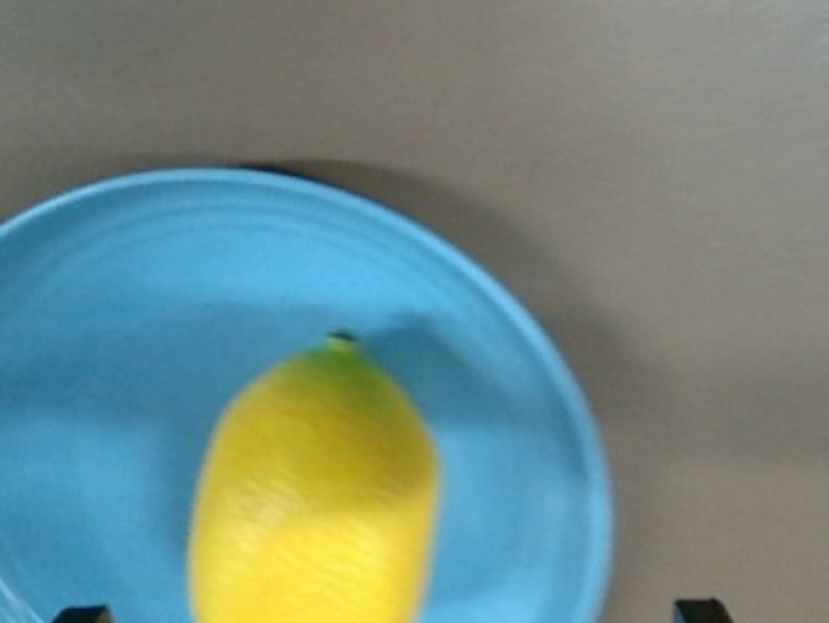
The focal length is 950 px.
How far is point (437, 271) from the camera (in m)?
0.238
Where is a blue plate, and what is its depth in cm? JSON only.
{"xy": [13, 413], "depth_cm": 26.0}
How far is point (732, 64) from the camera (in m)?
0.237
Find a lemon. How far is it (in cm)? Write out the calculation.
Location: (315, 526)
Edges: (196, 493), (436, 533)
Size in the image = √((436 − 196)² + (533 − 493)²) = 243 px
Real size ≈ 5.8 cm
Depth = focal length × real size / size in the image = 950 × 5.8 / 243 = 22.7 cm
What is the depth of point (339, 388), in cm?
22.4
